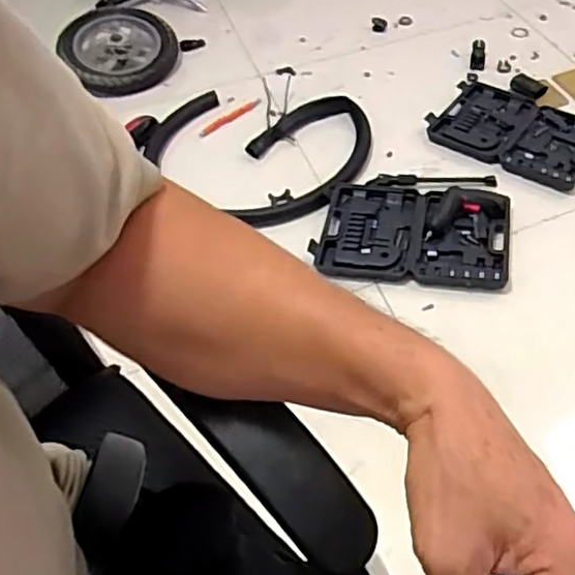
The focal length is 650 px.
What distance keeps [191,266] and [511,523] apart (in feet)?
0.652

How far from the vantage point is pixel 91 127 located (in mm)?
318

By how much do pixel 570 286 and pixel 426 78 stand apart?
0.757 meters

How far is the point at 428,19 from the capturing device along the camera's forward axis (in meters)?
1.837

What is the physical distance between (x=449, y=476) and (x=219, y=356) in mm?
133

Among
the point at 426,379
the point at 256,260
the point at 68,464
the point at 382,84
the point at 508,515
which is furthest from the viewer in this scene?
the point at 382,84

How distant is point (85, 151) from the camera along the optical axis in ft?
1.014

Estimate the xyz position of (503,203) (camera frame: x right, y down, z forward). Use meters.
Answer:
(0.447, -0.174, 1.283)

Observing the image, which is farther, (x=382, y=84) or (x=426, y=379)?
(x=382, y=84)

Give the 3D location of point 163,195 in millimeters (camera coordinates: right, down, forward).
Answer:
(-62, -49, 358)

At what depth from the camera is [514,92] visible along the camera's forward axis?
153.6 centimetres

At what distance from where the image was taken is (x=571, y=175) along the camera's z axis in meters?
1.326

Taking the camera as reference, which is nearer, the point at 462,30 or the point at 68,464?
the point at 68,464

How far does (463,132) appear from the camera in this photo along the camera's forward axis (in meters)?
1.473

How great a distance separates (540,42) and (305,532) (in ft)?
5.561

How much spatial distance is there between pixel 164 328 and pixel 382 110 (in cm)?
137.2

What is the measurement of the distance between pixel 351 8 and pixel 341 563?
6.365 ft

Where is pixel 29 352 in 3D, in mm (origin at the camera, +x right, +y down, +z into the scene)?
(-214, 52, 620)

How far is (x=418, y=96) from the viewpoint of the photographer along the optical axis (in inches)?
63.04

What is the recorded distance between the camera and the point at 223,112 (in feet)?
5.524

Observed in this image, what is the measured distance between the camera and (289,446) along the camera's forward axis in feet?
1.238

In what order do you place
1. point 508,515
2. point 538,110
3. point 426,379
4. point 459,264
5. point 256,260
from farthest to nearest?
point 538,110 > point 459,264 > point 256,260 > point 426,379 > point 508,515

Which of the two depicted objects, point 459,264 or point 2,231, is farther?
point 459,264
